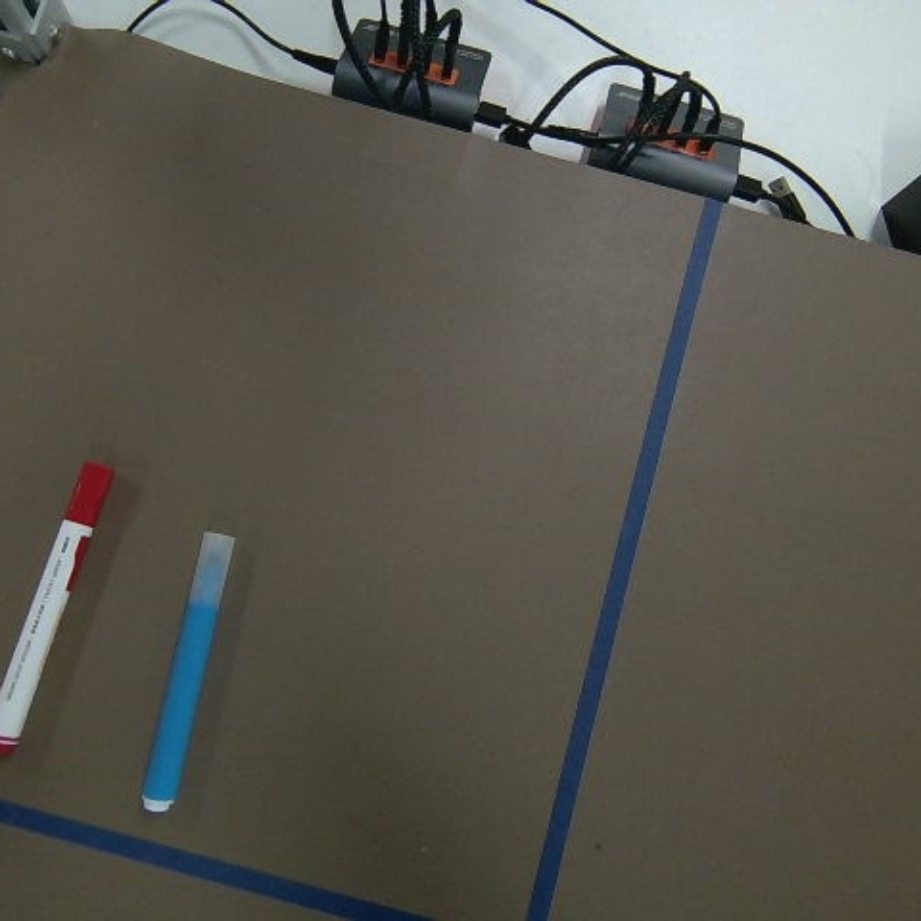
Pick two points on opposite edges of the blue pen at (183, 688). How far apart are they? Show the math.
True size ≈ 13.2 cm
Endpoints: (155, 810), (220, 535)
Size in pixels = √((220 - 155)² + (810 - 535)²) = 283 px
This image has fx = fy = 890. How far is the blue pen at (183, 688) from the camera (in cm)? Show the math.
Depth = focal length · true size / size in pixels = 890 · 13.2 / 283 = 41.5 cm
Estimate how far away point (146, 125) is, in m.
0.482
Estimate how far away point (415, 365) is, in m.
0.467
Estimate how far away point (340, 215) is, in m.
0.479
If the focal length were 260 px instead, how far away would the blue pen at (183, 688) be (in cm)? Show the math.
Depth = focal length · true size / size in pixels = 260 · 13.2 / 283 = 12.1 cm
